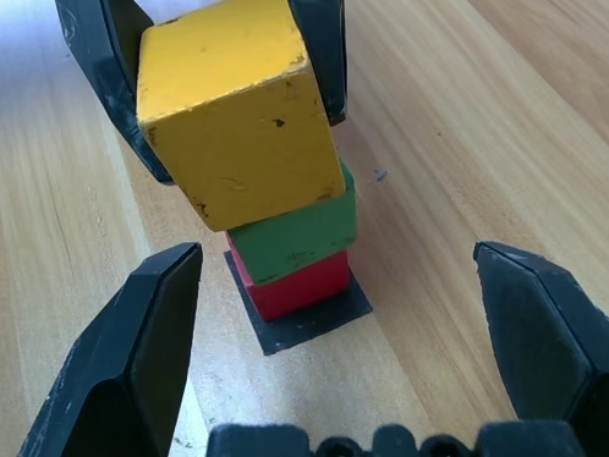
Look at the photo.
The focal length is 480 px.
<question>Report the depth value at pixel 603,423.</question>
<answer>The camera's distance to pixel 603,423 comes out to 8.1 cm.</answer>
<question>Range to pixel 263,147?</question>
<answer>Along the camera's viewing axis, pixel 263,147 is 11.5 cm out.</answer>
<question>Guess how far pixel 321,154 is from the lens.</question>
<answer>From the viewpoint of this photo, pixel 321,154 is 12.1 cm away.</answer>
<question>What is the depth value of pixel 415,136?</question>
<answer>The z-distance from the camera to pixel 415,136 is 25.2 cm.</answer>
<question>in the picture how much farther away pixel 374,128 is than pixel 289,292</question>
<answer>The range offset of pixel 374,128 beyond pixel 289,292 is 5.8 cm.</answer>
